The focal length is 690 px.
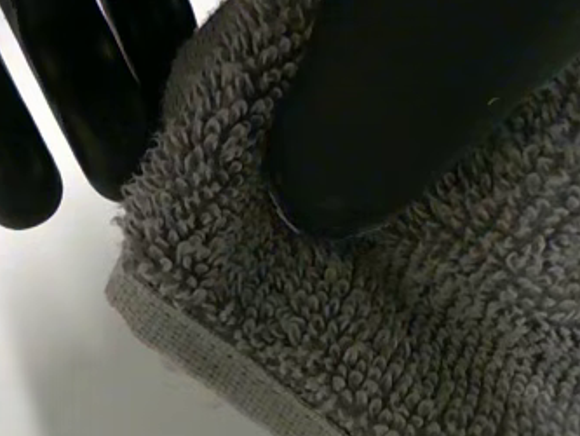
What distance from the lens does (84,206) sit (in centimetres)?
24.2

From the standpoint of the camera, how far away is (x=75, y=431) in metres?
0.168

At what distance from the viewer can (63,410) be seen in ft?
0.572

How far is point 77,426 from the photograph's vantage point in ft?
0.555
